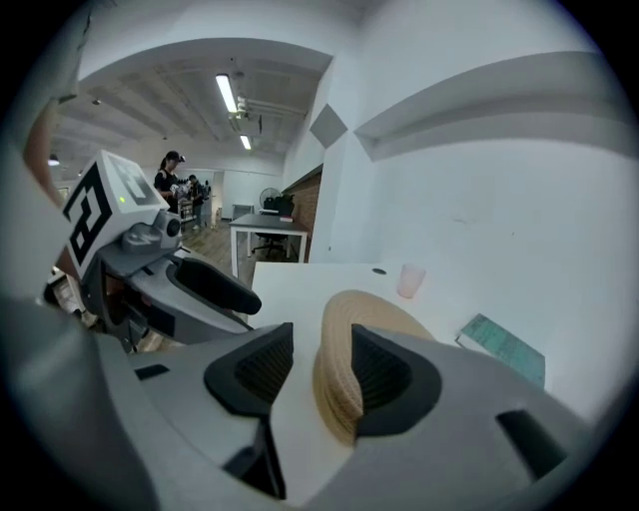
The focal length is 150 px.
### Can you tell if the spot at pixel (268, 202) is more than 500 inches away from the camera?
No.

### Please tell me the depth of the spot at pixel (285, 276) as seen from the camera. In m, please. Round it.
Its depth is about 0.48 metres.

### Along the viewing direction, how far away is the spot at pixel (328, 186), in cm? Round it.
Approximately 98 centimetres.

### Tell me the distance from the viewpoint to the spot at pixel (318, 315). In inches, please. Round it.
That's 13 inches.

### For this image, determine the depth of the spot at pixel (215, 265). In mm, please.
About 154 millimetres from the camera.

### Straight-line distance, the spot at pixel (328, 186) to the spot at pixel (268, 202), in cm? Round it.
About 440 centimetres, straight-line.

